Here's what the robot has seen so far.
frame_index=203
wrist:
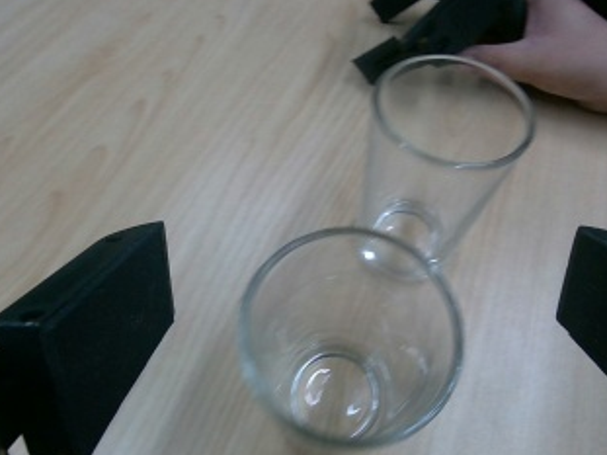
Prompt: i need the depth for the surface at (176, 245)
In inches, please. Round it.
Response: The surface at (176, 245) sits about 10 inches away.

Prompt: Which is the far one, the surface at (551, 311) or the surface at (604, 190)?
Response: The surface at (604, 190) is further.

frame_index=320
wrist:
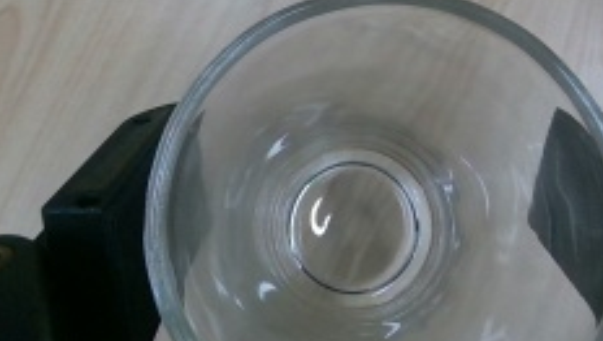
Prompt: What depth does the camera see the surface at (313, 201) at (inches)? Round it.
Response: Close to 7 inches.

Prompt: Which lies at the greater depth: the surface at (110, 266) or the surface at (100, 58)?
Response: My answer is the surface at (100, 58).

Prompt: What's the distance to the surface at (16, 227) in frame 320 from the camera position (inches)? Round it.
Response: I'd estimate 9 inches.

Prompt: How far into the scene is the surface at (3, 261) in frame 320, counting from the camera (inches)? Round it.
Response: Roughly 3 inches from the viewpoint.

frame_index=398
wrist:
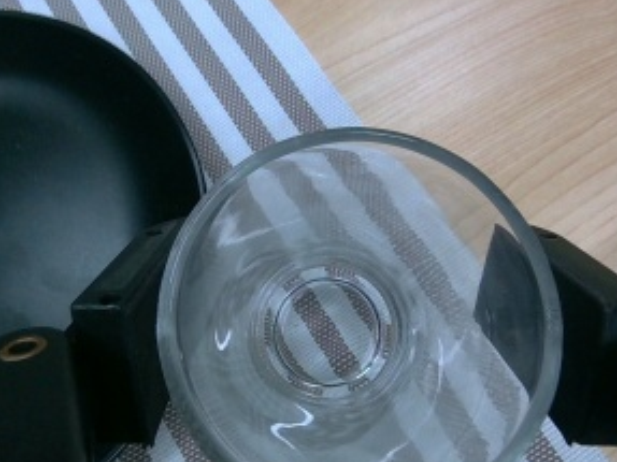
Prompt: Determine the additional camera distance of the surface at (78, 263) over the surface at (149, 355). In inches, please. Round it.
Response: 5 inches more distance.

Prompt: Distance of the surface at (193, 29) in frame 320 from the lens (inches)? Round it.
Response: Roughly 9 inches from the viewpoint.

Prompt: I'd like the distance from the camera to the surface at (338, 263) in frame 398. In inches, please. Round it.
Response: Around 7 inches.

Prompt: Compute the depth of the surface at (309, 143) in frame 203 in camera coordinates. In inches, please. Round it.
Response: Close to 12 inches.

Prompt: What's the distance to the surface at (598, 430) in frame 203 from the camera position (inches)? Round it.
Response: Roughly 8 inches.

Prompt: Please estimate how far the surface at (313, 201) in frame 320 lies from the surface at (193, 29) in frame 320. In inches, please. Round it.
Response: ~4 inches

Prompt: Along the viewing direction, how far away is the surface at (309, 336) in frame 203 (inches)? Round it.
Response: Roughly 8 inches from the viewpoint.

